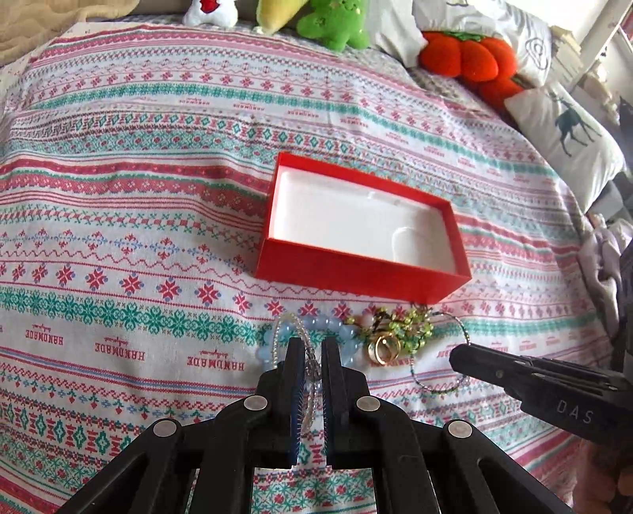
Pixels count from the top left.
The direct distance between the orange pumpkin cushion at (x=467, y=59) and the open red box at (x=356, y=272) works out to 30.9 inches.
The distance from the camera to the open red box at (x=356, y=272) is 8.7 inches.
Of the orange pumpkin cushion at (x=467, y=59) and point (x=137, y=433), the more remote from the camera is the orange pumpkin cushion at (x=467, y=59).
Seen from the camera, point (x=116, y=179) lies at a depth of 8.5 inches.
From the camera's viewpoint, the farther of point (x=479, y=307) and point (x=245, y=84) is point (x=245, y=84).
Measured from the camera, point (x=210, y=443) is 2.3 inches away.
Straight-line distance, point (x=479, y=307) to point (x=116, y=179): 15.5 inches.
